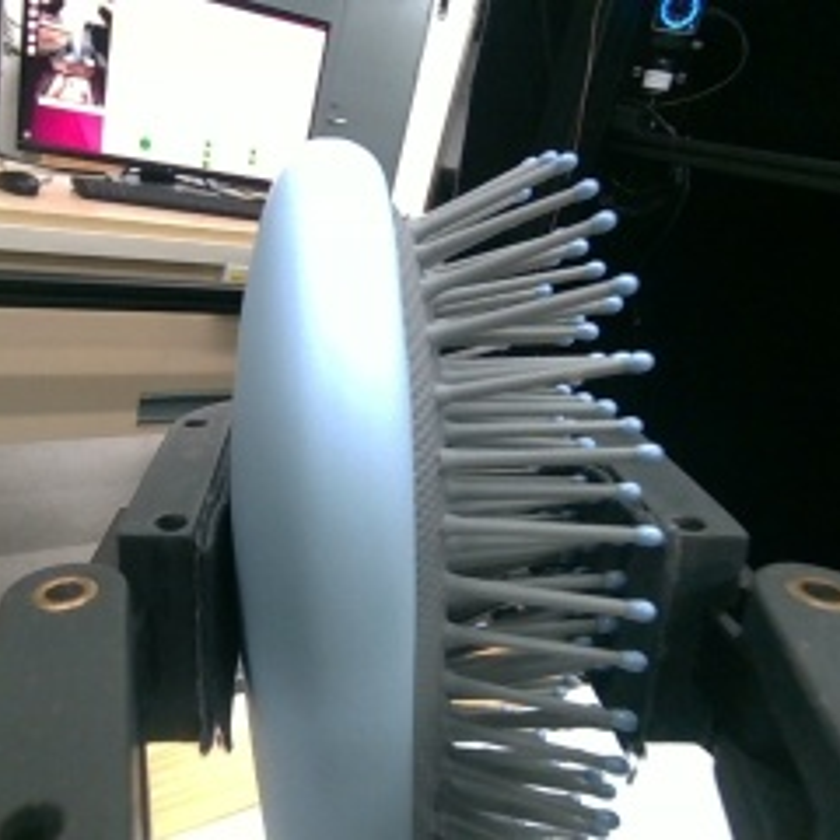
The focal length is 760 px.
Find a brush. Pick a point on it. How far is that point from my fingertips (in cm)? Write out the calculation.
Where the fingertips would meet: at (384, 470), depth ≈ 11.4 cm
Brush: at (428, 498), depth ≈ 7.4 cm
Ahead = object depth − fingertip depth = 7.4 − 11.4 = -4.0 cm
Right of the fingertips ≈ 0.1 cm
Down from the fingertips ≈ 0.0 cm
Distance = √(ahead² + right² + down²) = √((-4.0)² + 0.1² + 0.0²) = 4.0 cm
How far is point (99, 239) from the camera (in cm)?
121.4
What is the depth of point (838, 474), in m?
1.097
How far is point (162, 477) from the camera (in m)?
0.089
